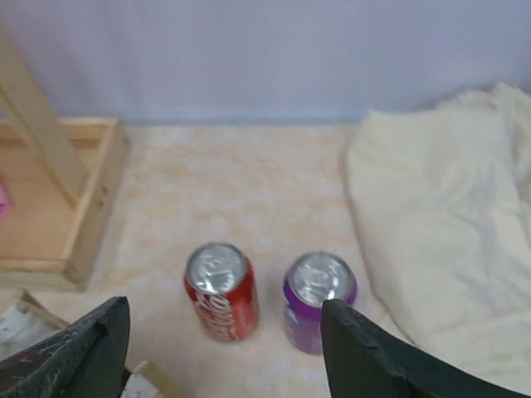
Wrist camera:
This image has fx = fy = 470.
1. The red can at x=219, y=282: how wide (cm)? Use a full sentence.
The red can at x=219, y=282 has a width of 6 centimetres.
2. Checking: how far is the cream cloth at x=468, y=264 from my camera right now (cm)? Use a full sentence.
The depth of the cream cloth at x=468, y=264 is 47 centimetres.
